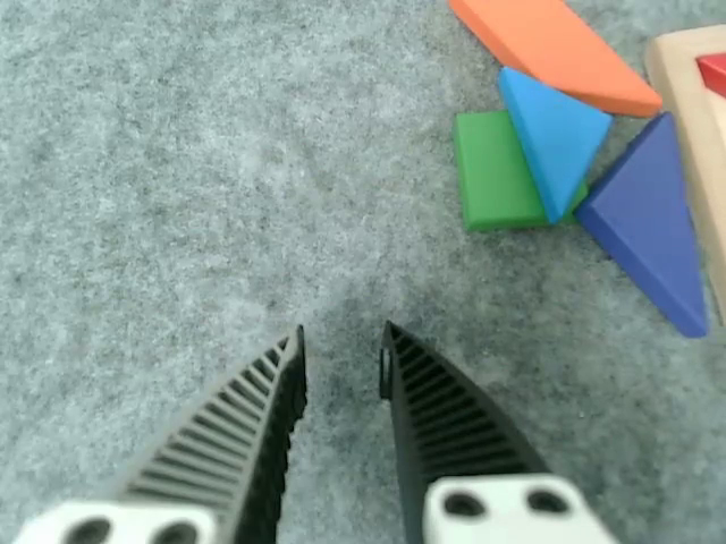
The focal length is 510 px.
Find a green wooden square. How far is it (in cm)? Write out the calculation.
Position in the image: (494, 170)
Edge pixels: (492, 111), (507, 227)
Size in the image = √((507 - 492)² + (227 - 111)²) = 117 px
Physical size ≈ 3.4 cm
Depth = focal length × physical size / size in the image = 510 × 3.4 / 117 = 14.8 cm
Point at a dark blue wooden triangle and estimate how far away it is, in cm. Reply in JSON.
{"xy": [647, 217], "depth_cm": 14.1}
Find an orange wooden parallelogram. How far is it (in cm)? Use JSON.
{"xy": [556, 51], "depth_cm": 14.7}
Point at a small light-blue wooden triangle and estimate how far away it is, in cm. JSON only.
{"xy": [556, 136], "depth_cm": 13.7}
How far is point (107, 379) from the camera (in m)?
0.147
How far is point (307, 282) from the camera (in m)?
0.149
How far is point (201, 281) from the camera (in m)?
0.151
